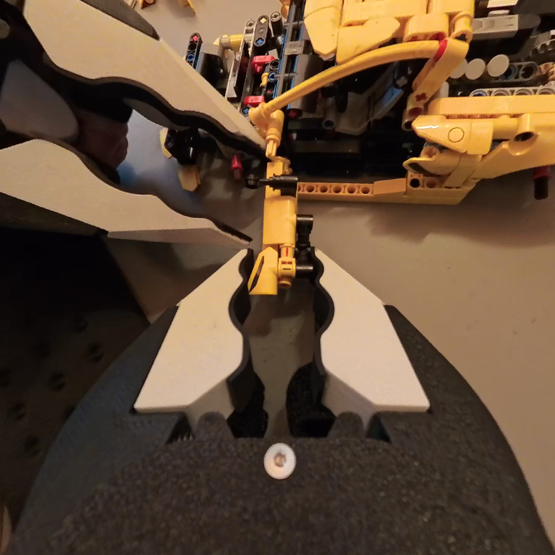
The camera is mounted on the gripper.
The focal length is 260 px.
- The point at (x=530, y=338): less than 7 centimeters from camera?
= nope
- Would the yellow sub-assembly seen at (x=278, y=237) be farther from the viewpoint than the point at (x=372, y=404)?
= yep
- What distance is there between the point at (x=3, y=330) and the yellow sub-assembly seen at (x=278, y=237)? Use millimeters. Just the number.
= 173
